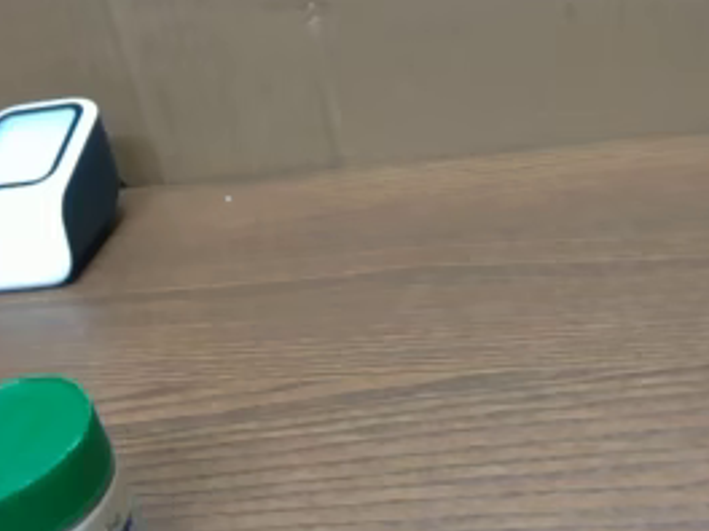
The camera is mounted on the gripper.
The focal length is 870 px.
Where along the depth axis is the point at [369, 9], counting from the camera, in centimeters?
around 59.5 cm
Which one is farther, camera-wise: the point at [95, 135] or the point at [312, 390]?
the point at [95, 135]
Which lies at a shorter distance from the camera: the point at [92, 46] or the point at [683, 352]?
the point at [683, 352]
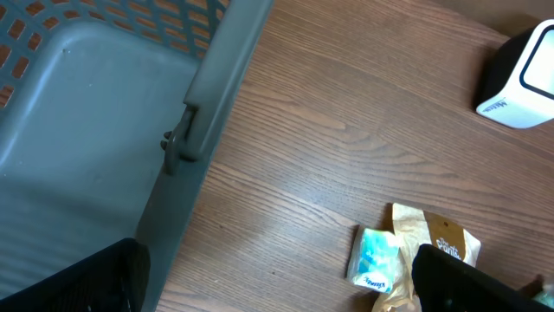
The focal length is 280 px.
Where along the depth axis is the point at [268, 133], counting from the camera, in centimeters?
around 39.0 cm
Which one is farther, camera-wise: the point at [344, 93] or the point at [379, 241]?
the point at [344, 93]
